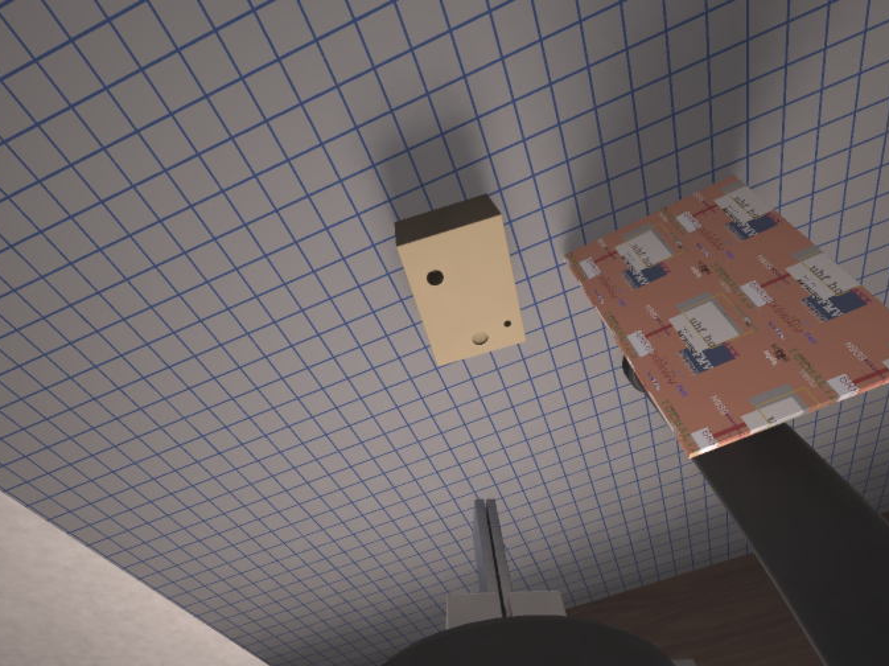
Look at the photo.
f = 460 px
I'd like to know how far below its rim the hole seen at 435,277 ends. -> ~28 millimeters
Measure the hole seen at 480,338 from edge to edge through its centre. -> ~15 millimeters
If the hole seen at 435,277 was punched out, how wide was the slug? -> ~14 millimeters
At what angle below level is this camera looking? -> ~58°
